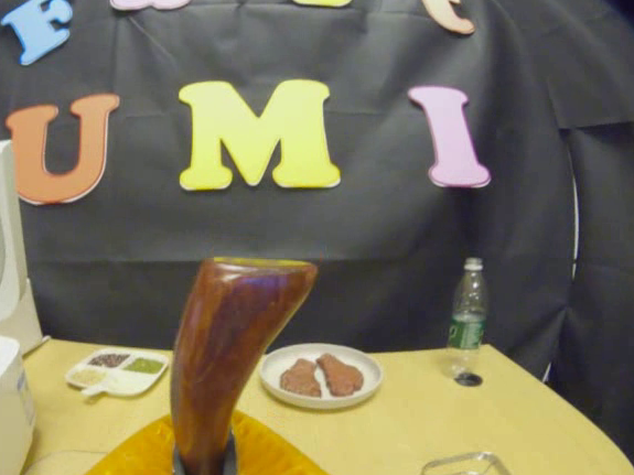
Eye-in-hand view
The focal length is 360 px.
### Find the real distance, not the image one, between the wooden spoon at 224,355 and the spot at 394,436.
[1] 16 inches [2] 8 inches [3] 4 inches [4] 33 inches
1

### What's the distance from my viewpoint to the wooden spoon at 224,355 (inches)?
3 inches

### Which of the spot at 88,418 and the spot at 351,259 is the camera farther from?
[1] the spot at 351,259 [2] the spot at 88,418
1

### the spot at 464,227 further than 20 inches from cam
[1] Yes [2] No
1

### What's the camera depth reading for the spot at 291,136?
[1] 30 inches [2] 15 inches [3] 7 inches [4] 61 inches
1

